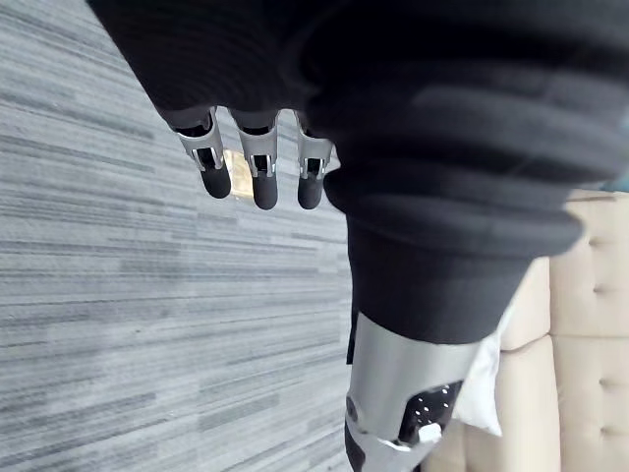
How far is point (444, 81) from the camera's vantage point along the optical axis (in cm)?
4.9

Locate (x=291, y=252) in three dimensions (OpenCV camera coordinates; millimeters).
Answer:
(-86, 20, 826)

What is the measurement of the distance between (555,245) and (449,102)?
0.129 ft

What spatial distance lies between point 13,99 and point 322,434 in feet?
3.288

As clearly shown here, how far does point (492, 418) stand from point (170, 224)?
3.584 ft

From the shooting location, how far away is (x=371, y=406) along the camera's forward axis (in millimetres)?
79

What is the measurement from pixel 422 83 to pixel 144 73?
75 mm

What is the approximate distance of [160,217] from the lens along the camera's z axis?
1.938 feet

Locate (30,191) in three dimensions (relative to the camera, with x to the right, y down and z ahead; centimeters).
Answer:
(-45.5, -8.4, 46.3)

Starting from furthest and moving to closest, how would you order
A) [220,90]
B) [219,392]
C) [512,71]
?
[219,392], [220,90], [512,71]

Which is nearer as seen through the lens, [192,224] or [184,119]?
[184,119]

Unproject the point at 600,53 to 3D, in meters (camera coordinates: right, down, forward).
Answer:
(0.042, -0.029, 0.044)

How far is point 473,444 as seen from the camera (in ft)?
3.551

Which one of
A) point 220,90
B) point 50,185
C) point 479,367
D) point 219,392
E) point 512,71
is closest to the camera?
point 512,71

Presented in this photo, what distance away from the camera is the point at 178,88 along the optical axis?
8.4cm

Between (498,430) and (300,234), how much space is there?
90.4 centimetres

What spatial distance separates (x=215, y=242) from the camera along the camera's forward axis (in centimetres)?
67.1

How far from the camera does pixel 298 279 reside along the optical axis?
838mm

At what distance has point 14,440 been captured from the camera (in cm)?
43.2

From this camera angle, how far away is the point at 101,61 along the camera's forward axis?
0.537 meters

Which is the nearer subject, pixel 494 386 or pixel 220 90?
pixel 220 90

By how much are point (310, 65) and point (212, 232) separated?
65.2cm

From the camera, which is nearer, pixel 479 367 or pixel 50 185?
pixel 50 185
